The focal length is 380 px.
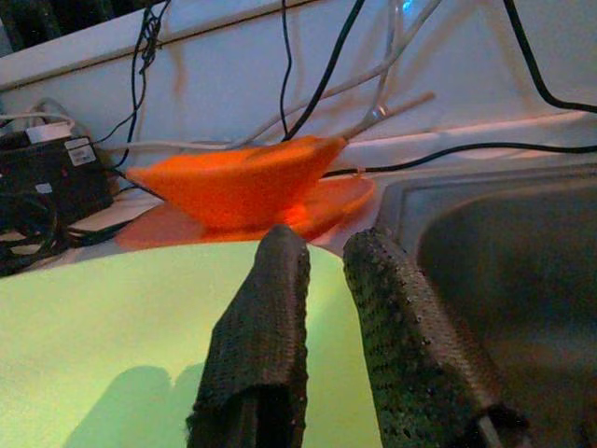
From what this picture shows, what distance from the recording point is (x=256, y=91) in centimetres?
44.5

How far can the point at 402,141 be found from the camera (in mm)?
424

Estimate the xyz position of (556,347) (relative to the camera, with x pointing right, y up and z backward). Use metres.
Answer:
(0.230, -0.116, -0.330)

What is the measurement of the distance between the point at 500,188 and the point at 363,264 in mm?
290

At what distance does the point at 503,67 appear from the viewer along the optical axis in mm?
368

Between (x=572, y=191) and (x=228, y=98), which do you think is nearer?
(x=572, y=191)

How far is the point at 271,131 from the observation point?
0.45 m

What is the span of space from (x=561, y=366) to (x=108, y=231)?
452mm

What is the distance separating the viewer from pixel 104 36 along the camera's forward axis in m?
0.47

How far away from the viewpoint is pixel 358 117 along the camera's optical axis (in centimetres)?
42.7

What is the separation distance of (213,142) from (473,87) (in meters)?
0.31

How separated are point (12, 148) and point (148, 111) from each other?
0.18 m

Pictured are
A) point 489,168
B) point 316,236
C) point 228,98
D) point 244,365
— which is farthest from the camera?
point 228,98

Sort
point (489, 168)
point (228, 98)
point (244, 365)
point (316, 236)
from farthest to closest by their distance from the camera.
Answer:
point (228, 98) > point (489, 168) > point (316, 236) > point (244, 365)

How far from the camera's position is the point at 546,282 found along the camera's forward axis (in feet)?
1.08

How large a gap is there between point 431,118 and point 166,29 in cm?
32.3

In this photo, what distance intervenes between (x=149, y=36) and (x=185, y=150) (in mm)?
143

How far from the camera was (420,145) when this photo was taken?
16.44 inches

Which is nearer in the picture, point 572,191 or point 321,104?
point 572,191

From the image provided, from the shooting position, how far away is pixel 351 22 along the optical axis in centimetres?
33.4

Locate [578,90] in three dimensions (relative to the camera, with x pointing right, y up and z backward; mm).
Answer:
(267, 120, -354)

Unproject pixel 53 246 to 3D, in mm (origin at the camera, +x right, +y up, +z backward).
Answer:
(-245, -30, -375)
